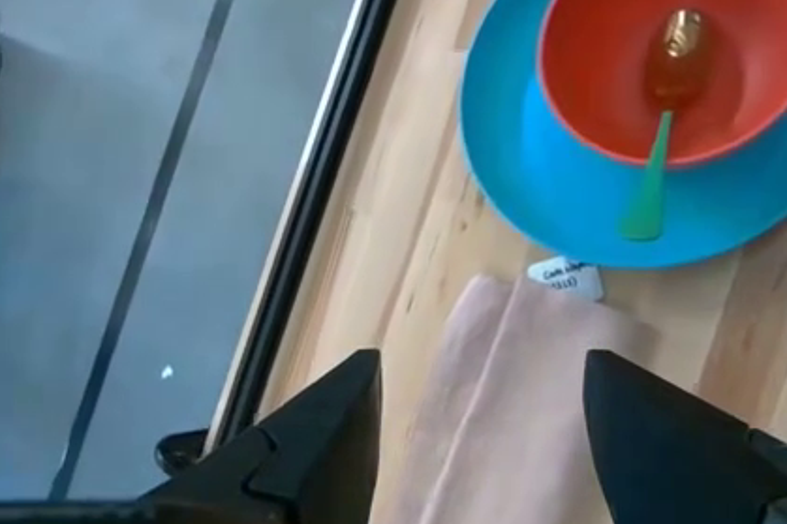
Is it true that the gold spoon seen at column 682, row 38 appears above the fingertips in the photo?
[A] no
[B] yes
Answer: B
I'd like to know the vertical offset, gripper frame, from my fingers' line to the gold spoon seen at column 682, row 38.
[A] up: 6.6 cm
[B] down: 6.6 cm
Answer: A
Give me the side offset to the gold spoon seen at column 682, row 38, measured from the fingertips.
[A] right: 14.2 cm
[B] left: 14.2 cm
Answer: A
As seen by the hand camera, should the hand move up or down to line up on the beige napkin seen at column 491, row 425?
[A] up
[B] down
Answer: B
